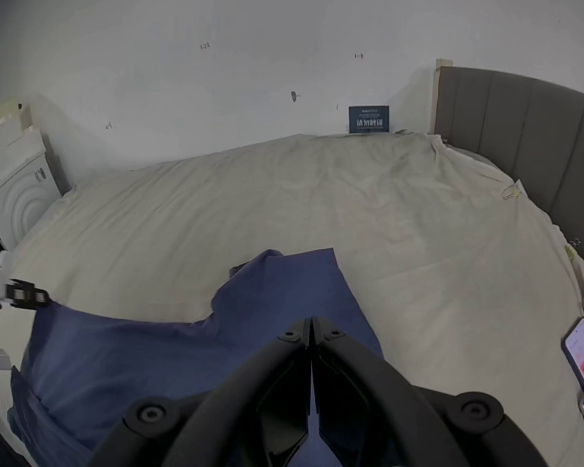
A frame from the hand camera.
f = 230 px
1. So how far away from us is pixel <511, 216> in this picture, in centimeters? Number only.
30.2
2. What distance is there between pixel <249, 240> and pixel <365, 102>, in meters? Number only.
0.782
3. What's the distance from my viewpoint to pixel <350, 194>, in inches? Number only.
18.2
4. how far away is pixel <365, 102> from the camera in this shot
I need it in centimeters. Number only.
80.5
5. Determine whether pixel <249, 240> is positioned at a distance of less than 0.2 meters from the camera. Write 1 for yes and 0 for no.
0
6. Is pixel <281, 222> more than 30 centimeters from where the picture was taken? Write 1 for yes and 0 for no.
1
